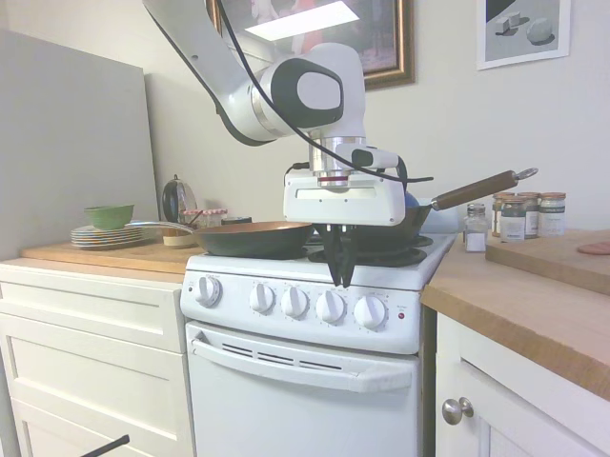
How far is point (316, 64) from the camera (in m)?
0.474
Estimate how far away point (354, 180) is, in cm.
52.8
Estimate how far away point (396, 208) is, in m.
0.504
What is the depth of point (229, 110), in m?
0.535
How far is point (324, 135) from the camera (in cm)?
52.7
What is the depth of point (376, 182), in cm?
51.2
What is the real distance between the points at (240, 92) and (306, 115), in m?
0.111
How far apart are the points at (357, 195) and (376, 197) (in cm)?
3.1
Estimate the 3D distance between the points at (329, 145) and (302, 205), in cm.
11.3
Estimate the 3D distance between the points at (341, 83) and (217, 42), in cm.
17.8
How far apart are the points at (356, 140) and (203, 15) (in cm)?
25.7
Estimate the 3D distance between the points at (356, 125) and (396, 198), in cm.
12.0
